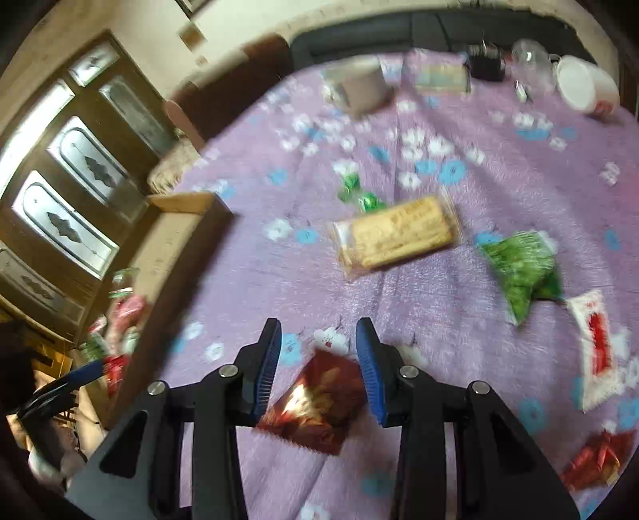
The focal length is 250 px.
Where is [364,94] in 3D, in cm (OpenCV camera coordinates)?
(6.0, -21.4, 25.1)

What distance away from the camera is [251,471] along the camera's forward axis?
0.120 meters

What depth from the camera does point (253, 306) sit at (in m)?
0.192

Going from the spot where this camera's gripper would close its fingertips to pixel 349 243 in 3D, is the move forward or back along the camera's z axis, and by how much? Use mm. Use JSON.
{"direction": "forward", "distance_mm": 38}

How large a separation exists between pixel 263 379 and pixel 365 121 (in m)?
0.300

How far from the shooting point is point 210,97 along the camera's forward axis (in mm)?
1015

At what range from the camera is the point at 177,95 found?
887mm

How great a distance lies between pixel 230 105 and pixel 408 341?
148.5cm

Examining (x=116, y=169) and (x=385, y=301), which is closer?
(x=385, y=301)

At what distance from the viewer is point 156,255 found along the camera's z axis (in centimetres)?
29.5

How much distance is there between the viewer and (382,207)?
0.179m

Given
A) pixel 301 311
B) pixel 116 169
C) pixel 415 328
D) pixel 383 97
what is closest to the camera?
pixel 415 328

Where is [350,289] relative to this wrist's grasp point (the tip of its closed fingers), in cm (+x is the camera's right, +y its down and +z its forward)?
(2.2, -2.0, 3.7)

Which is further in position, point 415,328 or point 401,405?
point 415,328

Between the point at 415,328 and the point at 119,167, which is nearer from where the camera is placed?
the point at 415,328

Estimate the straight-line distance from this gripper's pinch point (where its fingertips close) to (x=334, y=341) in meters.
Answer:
0.028

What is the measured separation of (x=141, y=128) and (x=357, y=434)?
3.397 meters

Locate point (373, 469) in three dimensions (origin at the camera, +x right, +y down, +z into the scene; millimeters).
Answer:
(31, 115, 100)

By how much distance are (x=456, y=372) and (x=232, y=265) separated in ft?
0.668

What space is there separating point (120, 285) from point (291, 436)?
0.328 m

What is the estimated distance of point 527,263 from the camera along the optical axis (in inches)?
3.81

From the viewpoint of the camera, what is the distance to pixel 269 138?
0.340m

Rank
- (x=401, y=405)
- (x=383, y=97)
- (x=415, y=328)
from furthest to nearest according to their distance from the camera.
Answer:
(x=383, y=97) → (x=415, y=328) → (x=401, y=405)

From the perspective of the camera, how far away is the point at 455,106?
22.5cm

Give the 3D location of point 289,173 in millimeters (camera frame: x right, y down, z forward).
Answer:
(-31, -103, 264)

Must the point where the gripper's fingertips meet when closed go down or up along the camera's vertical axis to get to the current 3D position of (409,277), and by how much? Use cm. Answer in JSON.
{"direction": "up", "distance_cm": 2.8}

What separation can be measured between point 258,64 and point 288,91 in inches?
44.57
